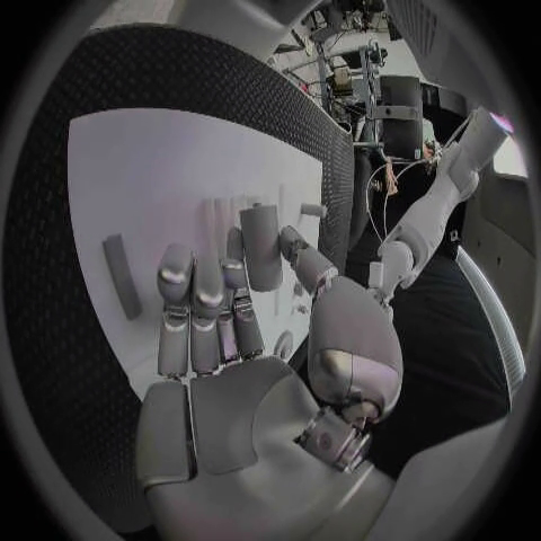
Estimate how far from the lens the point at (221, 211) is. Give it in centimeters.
14.2 cm.
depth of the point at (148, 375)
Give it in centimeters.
Maybe 11.0 cm.
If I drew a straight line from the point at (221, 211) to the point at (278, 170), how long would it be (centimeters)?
Roughly 10.0 cm.
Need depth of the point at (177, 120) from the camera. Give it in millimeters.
The camera is 88 mm from the point at (177, 120).
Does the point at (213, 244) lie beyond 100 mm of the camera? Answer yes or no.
Yes.
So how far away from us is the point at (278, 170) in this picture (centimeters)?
19.0 cm from the camera.
